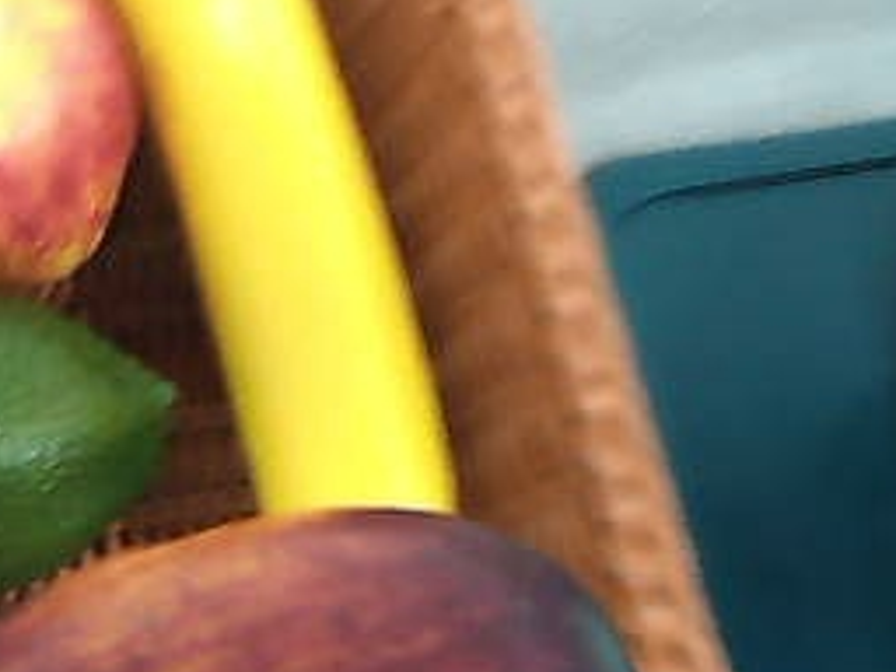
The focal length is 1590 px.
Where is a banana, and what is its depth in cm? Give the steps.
Position in the image: (299, 264)
Edge pixels: (148, 101), (325, 34)
Apparent span = √((325 - 148)² + (101 - 34)²) = 189 px
Physical span ≈ 3.9 cm
Distance from the camera = focal length · physical span / apparent span = 1590 · 3.9 / 189 = 32.8 cm
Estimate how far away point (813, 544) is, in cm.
34.6
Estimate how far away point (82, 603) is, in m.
0.112
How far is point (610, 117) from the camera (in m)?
0.384
